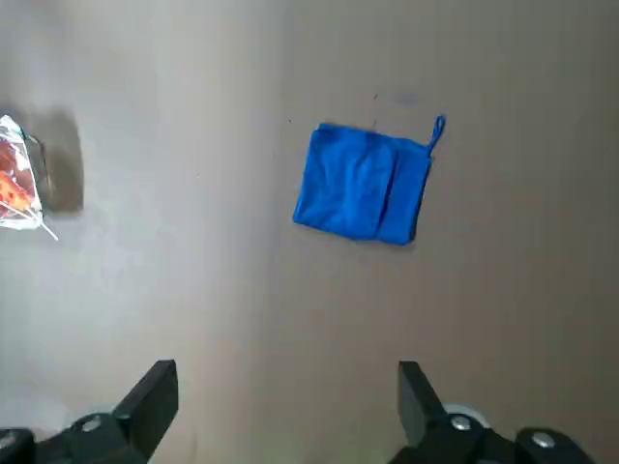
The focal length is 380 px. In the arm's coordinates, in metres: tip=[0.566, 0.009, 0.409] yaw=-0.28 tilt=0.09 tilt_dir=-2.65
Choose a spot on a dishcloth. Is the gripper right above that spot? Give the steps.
Dishcloth: at (363, 183)
Spot straight below the gripper: (323, 223)
Gap right in the picture ≈ 0.056 m
Gap up in the picture ≈ 0.057 m
Picture right, in the arm's axes = (cos(yaw), sin(yaw)) = (cos(-0.28), sin(-0.28)) = (0.961, -0.276)
Picture up, in the arm's axes = (-sin(yaw), cos(yaw)) = (0.276, 0.961)
Move = gap right × picture right + gap up × picture up = 0.056 × (0.961, -0.276) + 0.057 × (0.276, 0.961) = (0.070, 0.039) m
Goal = tip + move = (0.566, 0.009) + (0.070, 0.039) = (0.636, 0.048) m
Length of the move = √(0.070² + 0.039²) = 0.080 m
Lined up (within 0.02 m)? 0.080 ≥ 0.02, so no
